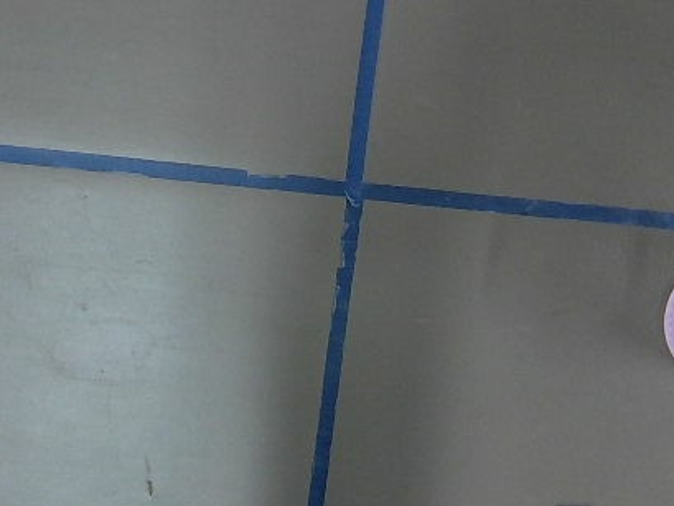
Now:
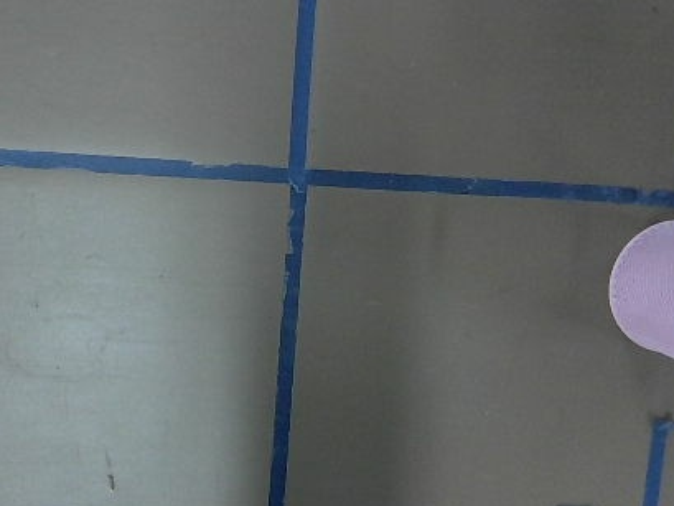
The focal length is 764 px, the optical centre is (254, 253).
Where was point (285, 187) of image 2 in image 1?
[341, 200]
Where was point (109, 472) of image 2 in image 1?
[148, 478]
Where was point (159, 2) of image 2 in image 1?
[222, 8]
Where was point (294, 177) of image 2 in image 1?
[350, 190]
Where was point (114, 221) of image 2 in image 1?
[166, 227]
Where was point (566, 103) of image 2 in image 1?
[631, 126]
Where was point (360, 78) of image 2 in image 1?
[422, 93]
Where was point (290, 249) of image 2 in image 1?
[343, 263]
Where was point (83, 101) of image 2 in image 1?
[141, 105]
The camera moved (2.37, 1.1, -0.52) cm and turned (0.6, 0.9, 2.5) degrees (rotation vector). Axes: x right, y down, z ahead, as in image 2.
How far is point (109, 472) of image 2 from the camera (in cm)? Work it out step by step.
Match in image 1: (148, 478)
Lens distortion: small
With the camera's turn undone = (148, 478) rotated by (-0.6, -0.9, -2.5) degrees = (146, 492)
Disparity in x = 146 − 109 = 37 px
Pixels from centre = 146 − 254 = -108 px
Depth = (focal length × move right − pixels from centre × move ahead) ÷ disparity = (764 × 2.37 − (-108) × (-0.52)) ÷ 37 = (1810.68 − 56.16) ÷ 37 = 1754.52 ÷ 37 = 47.4 cm
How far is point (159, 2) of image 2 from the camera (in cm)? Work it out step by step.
Match in image 1: (222, 8)
Lens distortion: small
With the camera's turn undone = (222, 8) rotated by (-0.6, -0.9, -2.5) degrees = (200, 18)
Disparity in x = 200 − 159 = 41 px
Pixels from centre = 200 − 254 = -54 px
Depth = (focal length × move right − pixels from centre × move ahead) ÷ disparity = (764 × 2.37 − (-54) × (-0.52)) ÷ 41 = (1810.68 − 28.08) ÷ 41 = 1782.6 ÷ 41 = 43.5 cm
